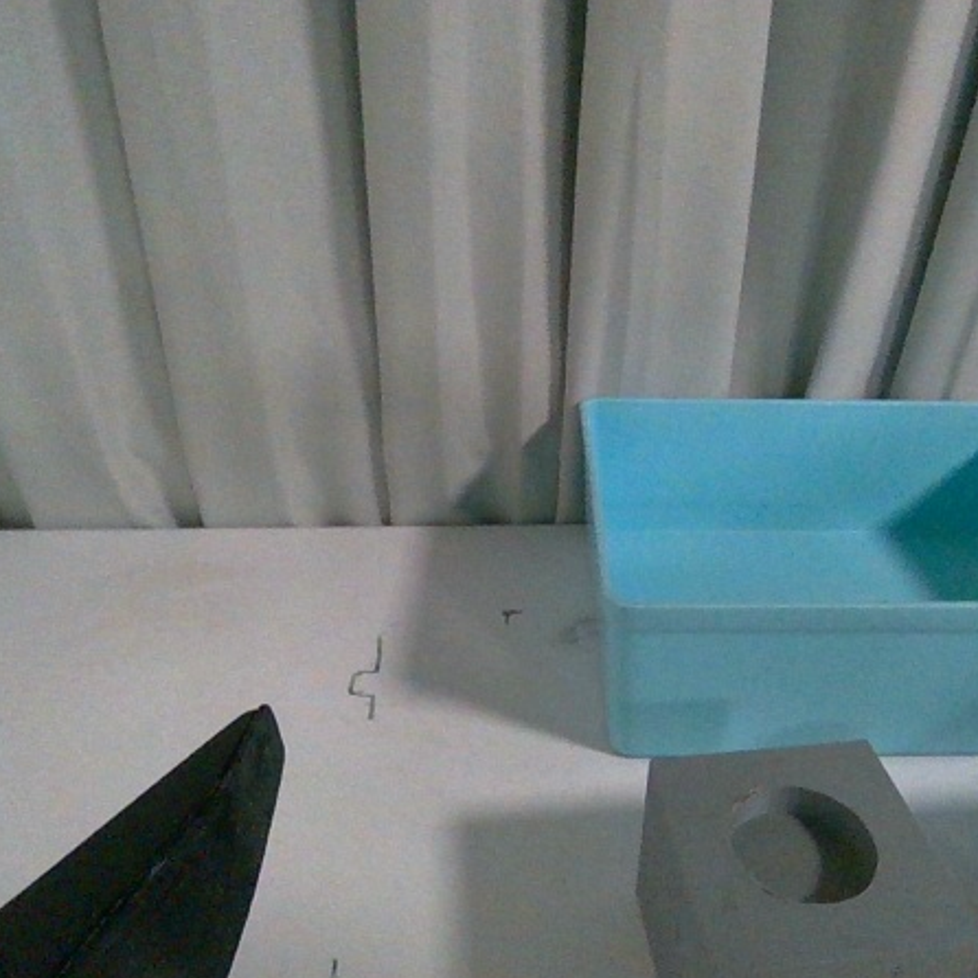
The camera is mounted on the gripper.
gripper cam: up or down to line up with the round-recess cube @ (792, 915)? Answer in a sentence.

In this camera frame, the fingers aim at the round-recess cube @ (792, 915) once they move down.

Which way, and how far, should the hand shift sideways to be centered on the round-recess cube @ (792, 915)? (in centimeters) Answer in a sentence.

The arm's lateral step to align the jaws with the round-recess cube @ (792, 915) is 7.2 centimeters right.

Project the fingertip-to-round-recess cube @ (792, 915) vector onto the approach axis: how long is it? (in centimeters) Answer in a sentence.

Ignoring sideways offset, the round-recess cube @ (792, 915) is ahead of the fingertips along the gripper's pointing direction by 10.2 centimeters.

